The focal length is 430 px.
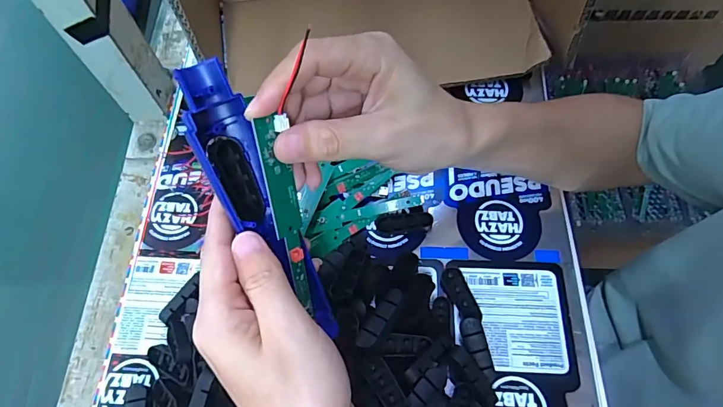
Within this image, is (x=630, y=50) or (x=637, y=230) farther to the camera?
(x=630, y=50)

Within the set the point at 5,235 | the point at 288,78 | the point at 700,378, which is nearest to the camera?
the point at 288,78

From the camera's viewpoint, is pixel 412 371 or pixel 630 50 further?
pixel 630 50

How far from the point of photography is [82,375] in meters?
0.343

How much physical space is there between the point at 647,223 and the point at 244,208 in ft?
2.648

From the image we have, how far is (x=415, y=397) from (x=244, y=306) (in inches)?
5.80

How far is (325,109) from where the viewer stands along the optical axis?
260 mm

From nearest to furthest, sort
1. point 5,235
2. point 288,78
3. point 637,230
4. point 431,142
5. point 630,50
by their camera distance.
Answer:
point 288,78
point 431,142
point 5,235
point 637,230
point 630,50

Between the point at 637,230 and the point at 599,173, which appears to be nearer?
the point at 599,173

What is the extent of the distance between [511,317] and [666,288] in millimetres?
162

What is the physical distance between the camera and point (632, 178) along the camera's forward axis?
381 millimetres

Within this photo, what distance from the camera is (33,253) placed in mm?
401

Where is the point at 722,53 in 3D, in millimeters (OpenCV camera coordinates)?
(784, -326, 931)

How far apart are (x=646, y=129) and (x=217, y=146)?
0.338 metres

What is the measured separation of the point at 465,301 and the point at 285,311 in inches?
7.13

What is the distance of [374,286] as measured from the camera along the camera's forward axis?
345mm

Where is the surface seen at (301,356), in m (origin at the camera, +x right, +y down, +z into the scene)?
(-0.027, 0.069, 0.195)

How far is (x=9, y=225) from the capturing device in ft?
1.362

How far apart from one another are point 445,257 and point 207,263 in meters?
0.207

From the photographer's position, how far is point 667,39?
3.010 ft

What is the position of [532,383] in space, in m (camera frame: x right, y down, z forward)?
(0.127, 0.134, 0.319)

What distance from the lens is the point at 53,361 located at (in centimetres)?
35.6

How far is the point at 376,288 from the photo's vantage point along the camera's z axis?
34.3 centimetres
